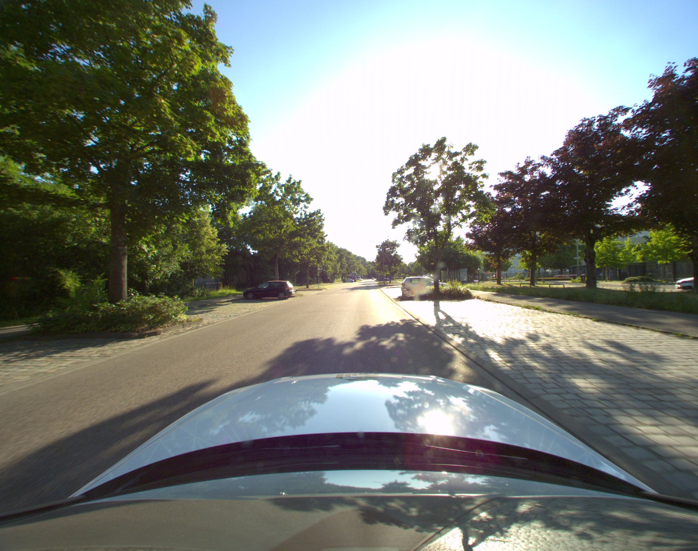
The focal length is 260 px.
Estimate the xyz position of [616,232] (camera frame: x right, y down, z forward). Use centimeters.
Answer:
(1830, -286, 1824)

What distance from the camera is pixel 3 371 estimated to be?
4.94 meters

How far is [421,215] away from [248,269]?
106ft

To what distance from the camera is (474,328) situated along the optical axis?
7.39 metres

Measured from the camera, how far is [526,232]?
2553 centimetres

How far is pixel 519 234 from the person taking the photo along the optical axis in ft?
86.9

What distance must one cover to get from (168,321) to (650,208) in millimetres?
21125

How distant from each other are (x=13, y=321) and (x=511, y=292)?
82.6 feet

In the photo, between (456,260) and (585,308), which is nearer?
(585,308)

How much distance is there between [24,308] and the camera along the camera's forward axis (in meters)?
11.3

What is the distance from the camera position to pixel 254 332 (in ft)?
25.9

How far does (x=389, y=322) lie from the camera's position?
900 cm

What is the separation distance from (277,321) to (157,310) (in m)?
3.72

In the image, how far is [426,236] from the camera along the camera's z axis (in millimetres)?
17342

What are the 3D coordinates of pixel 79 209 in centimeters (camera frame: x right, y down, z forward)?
(-855, -199, 813)

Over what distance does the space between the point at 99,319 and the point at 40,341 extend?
1361mm

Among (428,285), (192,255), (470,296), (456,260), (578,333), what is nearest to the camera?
(578,333)

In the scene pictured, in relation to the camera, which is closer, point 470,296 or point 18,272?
point 18,272

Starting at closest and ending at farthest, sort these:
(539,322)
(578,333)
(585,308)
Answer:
(578,333) < (539,322) < (585,308)

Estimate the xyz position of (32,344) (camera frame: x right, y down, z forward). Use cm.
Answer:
(-869, 189, 707)

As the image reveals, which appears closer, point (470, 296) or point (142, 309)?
point (142, 309)

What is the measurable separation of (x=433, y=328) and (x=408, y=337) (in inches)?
52.9

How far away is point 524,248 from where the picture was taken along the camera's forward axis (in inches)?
1017
